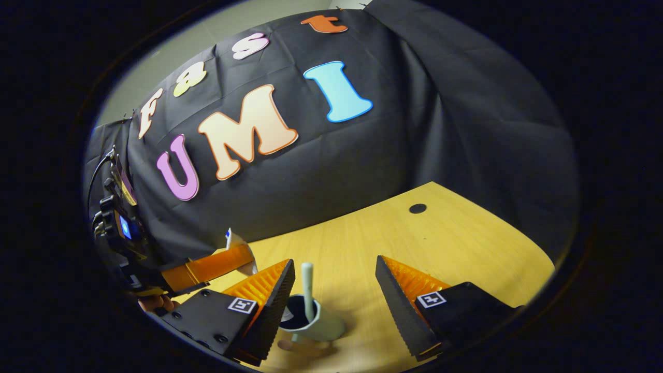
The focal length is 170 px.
Quick one: depth of pixel (288, 165)? No need to be exact. Answer in a sentence.
Pixel (288, 165) appears at a camera distance of 22 inches.
Quick one: depth of pixel (344, 211)? No need to be exact. Answer in a sentence.
Pixel (344, 211) appears at a camera distance of 24 inches.
Quick one: depth of pixel (299, 107)? No need to be exact. Answer in a sentence.
Pixel (299, 107) appears at a camera distance of 21 inches.
Quick one: depth of pixel (349, 241)? No need to be exact. Answer in a sentence.
Pixel (349, 241) appears at a camera distance of 17 inches.
Quick one: depth of pixel (218, 245)? No need to be exact. Answer in a sentence.
Pixel (218, 245) appears at a camera distance of 26 inches.
Quick one: depth of pixel (308, 213)? No need to be exact. Answer in a sentence.
Pixel (308, 213) appears at a camera distance of 24 inches.
the camera and pixel (455, 255) less than 14 inches apart?
yes
How far is pixel (344, 211) from pixel (455, 255)? No need to be exact. Answer in a sentence.
The direct distance between pixel (344, 211) and pixel (455, 255) works out to 17 inches.
